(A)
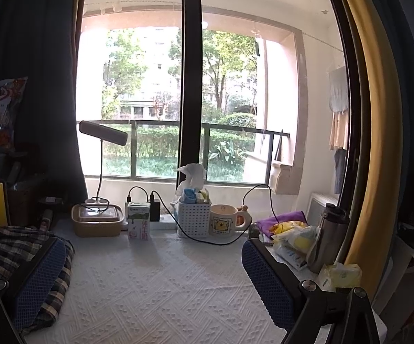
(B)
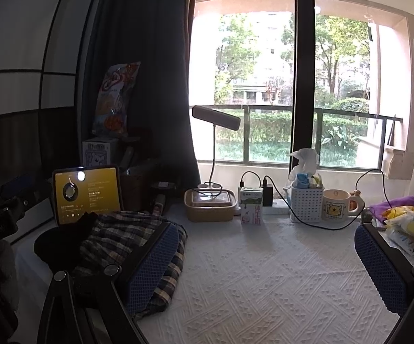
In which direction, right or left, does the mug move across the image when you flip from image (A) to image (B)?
right

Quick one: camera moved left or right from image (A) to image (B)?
left

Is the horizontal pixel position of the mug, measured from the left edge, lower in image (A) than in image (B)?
yes

